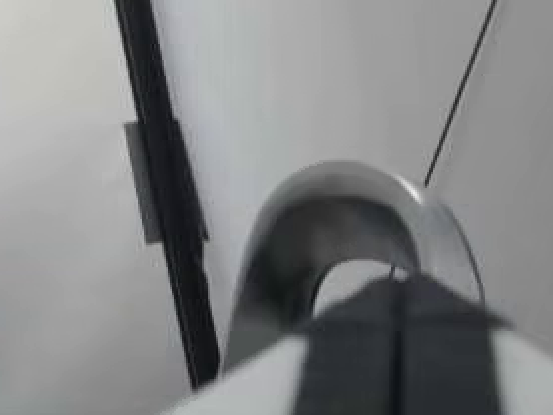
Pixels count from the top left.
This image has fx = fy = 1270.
1. What is the distance between the camera and the surface at <62, 78>?
1. 300.5 cm
2. 159.2 cm
3. 567.3 cm
4. 84.3 cm
4. 84.3 cm
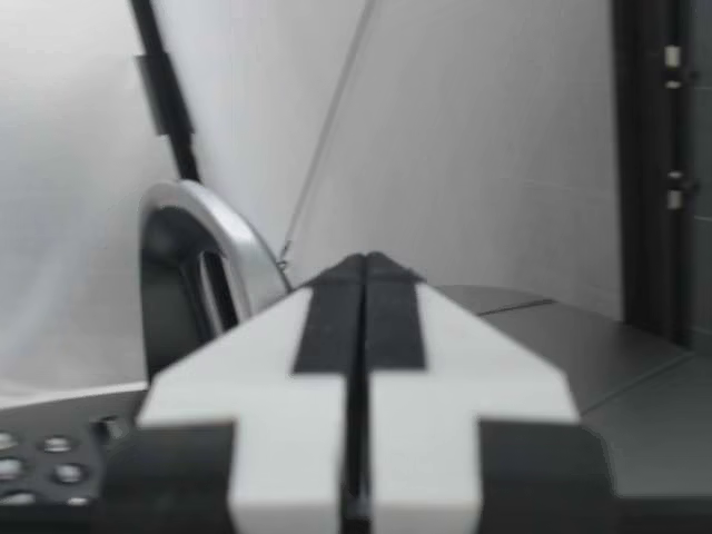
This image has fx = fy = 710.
2. What is the distance between the camera and the surface at <25, 229>?
1. 75.7 cm
2. 36.0 cm
1. 75.7 cm
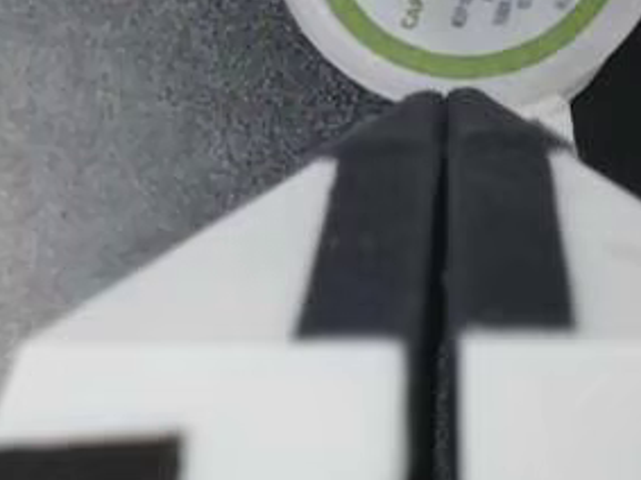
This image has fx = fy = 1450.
3. What is the distance between the camera and the surface at <315, 112>?
1. 10.7 cm
2. 44.5 cm
3. 90.7 cm
4. 21.8 cm
4. 21.8 cm
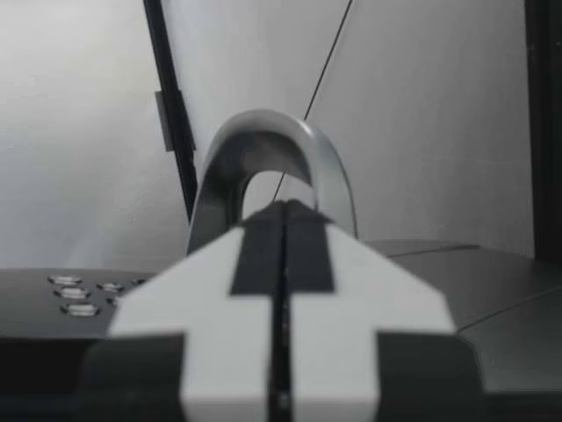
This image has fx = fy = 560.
4. What is the distance between the camera and the surface at <106, 45>?
1. 110.8 cm
2. 30.3 cm
3. 46.7 cm
4. 71.9 cm
4. 71.9 cm
